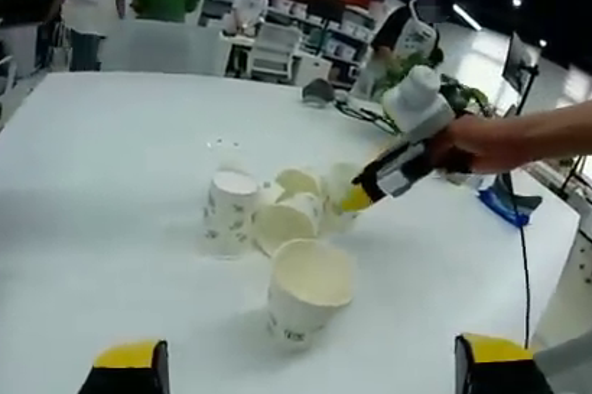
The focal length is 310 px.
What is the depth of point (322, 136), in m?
0.812
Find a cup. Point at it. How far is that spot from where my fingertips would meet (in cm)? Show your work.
Where the fingertips would meet: pixel (304, 318), depth ≈ 12.4 cm
Cup: pixel (312, 273), depth ≈ 25.5 cm
Forward = object depth − fingertip depth = 25.5 − 12.4 = 13.1 cm
Right of the fingertips ≈ 0.5 cm
Down from the fingertips ≈ 1.1 cm
Straight-line distance = √(forward² + right² + down²) = √(13.1² + 0.5² + 1.1²) = 13.2 cm
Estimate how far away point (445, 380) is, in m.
0.276
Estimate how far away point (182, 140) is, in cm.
55.3
